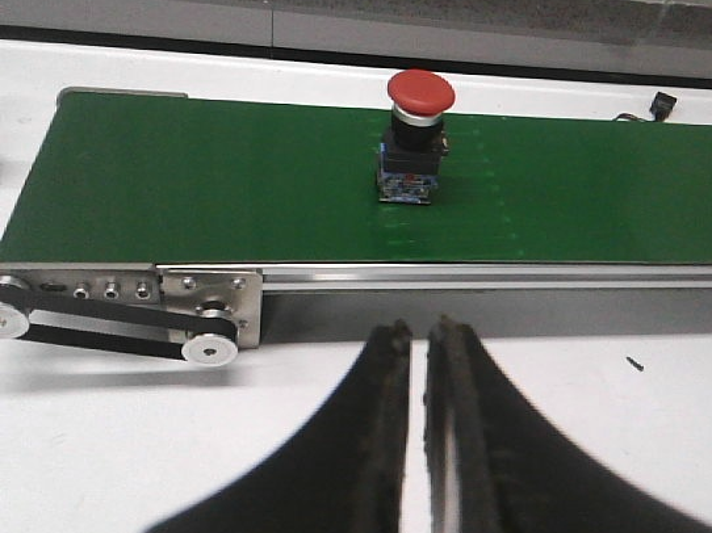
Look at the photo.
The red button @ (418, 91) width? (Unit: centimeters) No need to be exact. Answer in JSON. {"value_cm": 4}
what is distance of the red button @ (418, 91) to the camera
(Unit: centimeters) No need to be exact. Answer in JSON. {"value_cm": 35}
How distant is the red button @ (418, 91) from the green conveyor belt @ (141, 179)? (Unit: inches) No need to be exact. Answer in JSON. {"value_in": 7}
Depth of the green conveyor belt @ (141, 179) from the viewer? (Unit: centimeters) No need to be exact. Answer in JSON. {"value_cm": 37}
